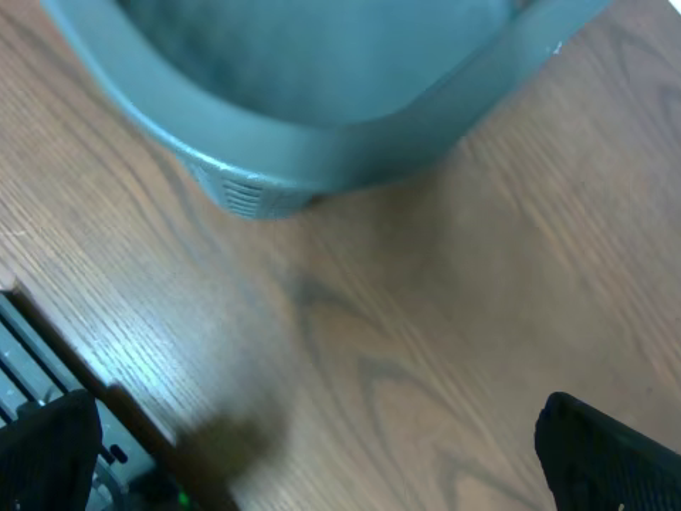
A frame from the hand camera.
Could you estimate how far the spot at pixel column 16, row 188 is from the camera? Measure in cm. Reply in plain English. Maybe 36.2 centimetres.
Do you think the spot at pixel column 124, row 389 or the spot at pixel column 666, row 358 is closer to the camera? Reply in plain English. Pretty sure it's the spot at pixel column 124, row 389.
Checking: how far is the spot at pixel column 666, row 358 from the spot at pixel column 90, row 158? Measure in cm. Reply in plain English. Looks like 58.1 centimetres.
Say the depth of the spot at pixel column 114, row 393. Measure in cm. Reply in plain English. 35.6 centimetres, roughly.
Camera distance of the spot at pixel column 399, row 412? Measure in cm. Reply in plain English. 40.7 centimetres from the camera.
